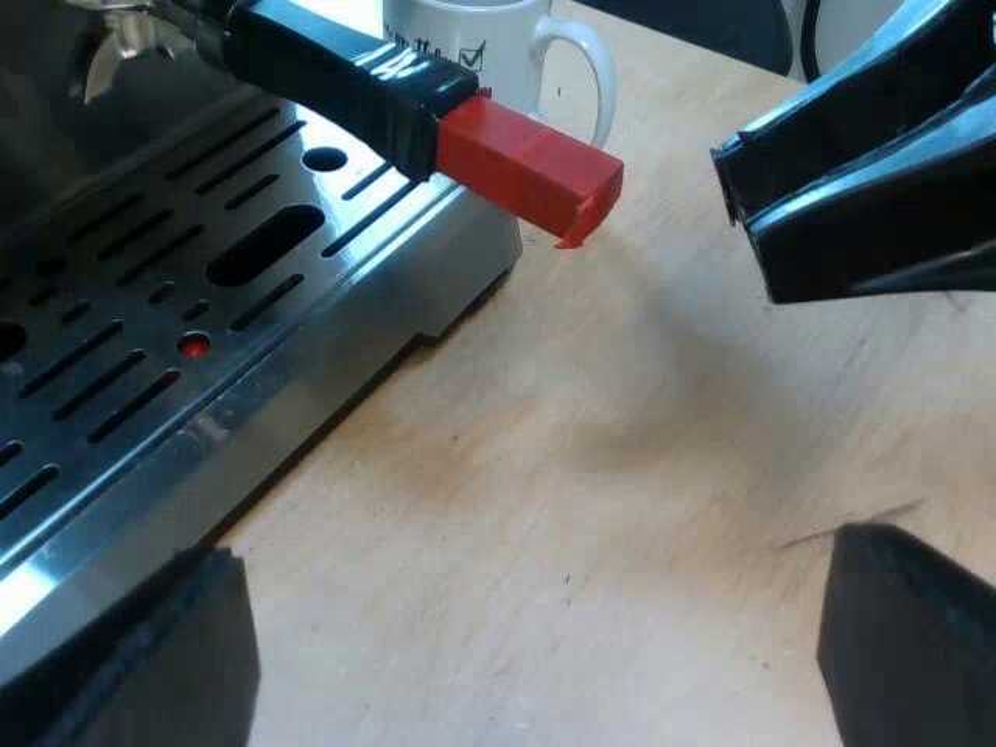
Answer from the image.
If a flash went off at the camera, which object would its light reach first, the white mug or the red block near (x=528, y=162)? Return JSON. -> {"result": "the red block"}
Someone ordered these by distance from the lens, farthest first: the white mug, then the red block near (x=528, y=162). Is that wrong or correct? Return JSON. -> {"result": "correct"}
